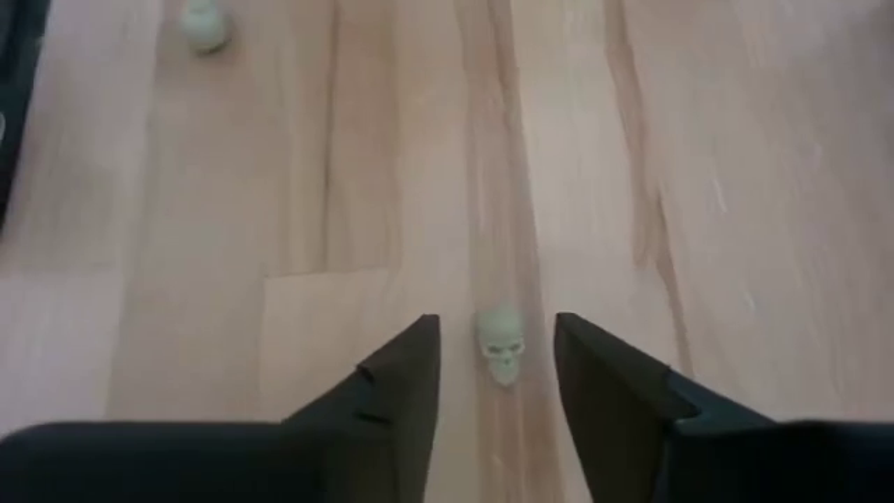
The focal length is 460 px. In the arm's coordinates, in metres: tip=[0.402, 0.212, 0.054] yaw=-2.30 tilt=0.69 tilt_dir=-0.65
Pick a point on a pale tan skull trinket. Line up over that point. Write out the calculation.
Pale tan skull trinket: pixel (499, 344)
Spot straight below the gripper: (493, 351)
Offset right in the picture ≈ 0.002 m
Offset up in the picture ≈ 0.003 m
Picture right, in the arm's axes = (cos(yaw), sin(yaw)) = (cos(-2.30), sin(-2.30)) = (-0.666, -0.746)
Picture up, in the arm's axes = (-sin(yaw), cos(yaw)) = (0.746, -0.666)
Move = offset right × picture right + offset up × picture up = 0.002 × (-0.666, -0.746) + 0.003 × (0.746, -0.666) = (0.001, -0.003) m
Target = tip + move = (0.402, 0.212) + (0.001, -0.003) = (0.403, 0.209) m
Distance to move = √(0.001² + (-0.003)²) = 0.003 m
Lined up already (within 0.02 m)? 0.003 < 0.02, so yes
